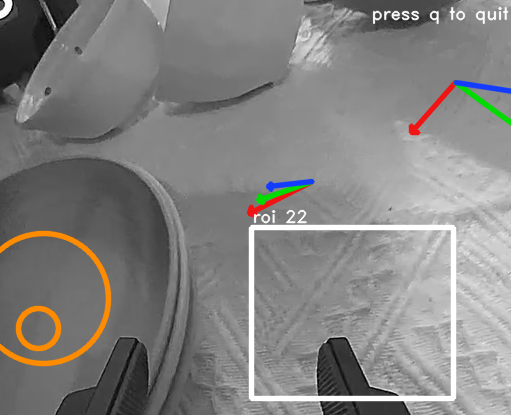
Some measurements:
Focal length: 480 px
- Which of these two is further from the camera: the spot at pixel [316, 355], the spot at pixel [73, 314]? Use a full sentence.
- For the spot at pixel [316, 355] versus the spot at pixel [73, 314], the deeper object is the spot at pixel [73, 314].
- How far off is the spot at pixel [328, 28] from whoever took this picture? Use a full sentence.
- The distance from the camera to the spot at pixel [328, 28] comes out to 310 mm.
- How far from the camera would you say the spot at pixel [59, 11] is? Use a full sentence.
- The camera sees the spot at pixel [59, 11] at a depth of 442 mm.
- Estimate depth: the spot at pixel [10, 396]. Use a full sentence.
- The spot at pixel [10, 396] has a depth from the camera of 182 mm.
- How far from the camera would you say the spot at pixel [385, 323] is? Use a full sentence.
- The estimated depth of the spot at pixel [385, 323] from the camera is 163 mm.
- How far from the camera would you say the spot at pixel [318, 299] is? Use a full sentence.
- The camera is separated from the spot at pixel [318, 299] by 178 mm.
